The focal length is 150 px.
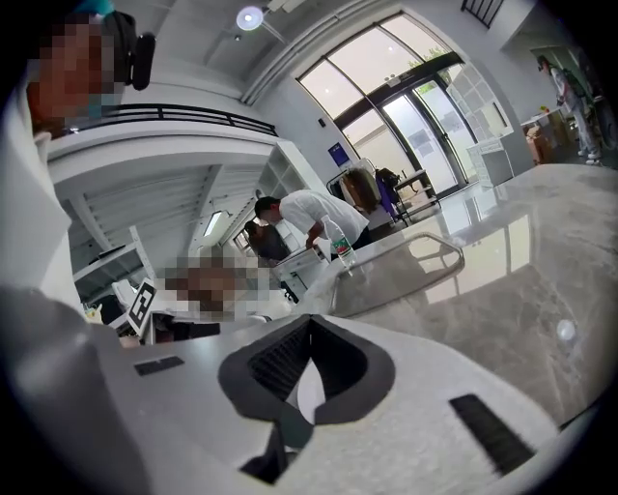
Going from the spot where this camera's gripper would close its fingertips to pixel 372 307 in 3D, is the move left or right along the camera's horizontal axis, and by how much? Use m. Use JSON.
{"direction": "right", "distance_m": 0.150}

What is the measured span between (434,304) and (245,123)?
12.889 ft

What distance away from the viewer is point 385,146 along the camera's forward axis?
2.63m

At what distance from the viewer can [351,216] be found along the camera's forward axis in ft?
3.36

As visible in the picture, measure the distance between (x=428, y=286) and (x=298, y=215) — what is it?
2.796 ft

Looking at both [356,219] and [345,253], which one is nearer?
[345,253]

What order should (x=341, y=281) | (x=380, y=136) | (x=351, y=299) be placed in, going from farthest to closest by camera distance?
(x=380, y=136), (x=341, y=281), (x=351, y=299)

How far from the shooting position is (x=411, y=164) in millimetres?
2498

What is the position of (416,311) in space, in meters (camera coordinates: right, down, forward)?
(0.199, 0.130, 0.220)

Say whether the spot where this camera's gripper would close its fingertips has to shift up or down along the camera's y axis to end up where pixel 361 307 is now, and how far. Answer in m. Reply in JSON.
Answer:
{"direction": "down", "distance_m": 0.106}

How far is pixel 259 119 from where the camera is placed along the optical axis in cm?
311.4

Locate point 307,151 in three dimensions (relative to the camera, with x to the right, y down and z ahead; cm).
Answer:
(-6.3, -215.4, 312.7)

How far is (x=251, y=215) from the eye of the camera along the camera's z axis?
4.56 metres

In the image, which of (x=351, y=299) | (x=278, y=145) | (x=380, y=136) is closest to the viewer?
(x=351, y=299)

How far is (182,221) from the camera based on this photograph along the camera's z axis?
2.69m

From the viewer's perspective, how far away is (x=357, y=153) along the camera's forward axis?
9.653ft

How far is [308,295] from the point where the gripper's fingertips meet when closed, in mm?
479

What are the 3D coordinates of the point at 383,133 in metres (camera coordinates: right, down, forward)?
(1.608, -2.359, 2.539)

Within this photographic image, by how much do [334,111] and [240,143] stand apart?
240.1cm

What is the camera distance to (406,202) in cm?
276.4

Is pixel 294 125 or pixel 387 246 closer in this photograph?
pixel 387 246

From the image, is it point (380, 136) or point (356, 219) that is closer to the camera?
point (356, 219)

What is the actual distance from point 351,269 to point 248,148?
7.888 ft

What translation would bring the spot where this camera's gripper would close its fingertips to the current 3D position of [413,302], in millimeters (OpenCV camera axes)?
(216, 68, 138)

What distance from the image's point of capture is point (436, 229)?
401 millimetres

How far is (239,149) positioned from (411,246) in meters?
2.39

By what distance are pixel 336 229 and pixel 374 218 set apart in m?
2.70
